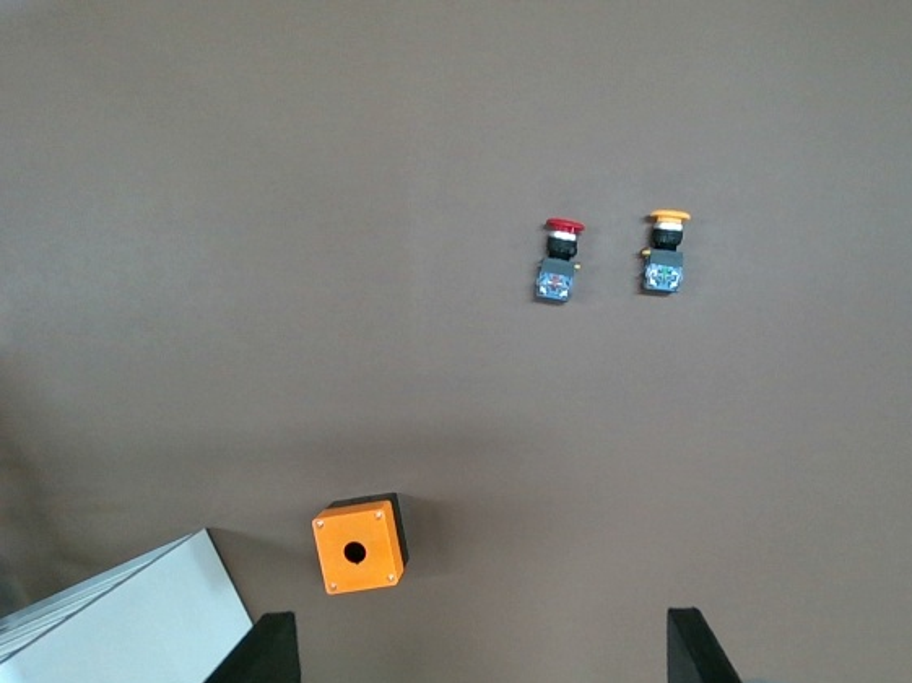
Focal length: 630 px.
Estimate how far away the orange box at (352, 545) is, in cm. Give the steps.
Actual size ≈ 8.2 cm
Edges: (318, 551), (403, 537)
Apparent size = √((403 − 318)² + (551 − 537)²) = 86 px
Depth = focal length × actual size / apparent size = 630 × 8.2 / 86 = 60.1 cm
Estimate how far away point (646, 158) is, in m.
0.622
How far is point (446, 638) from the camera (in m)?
0.685
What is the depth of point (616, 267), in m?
0.635
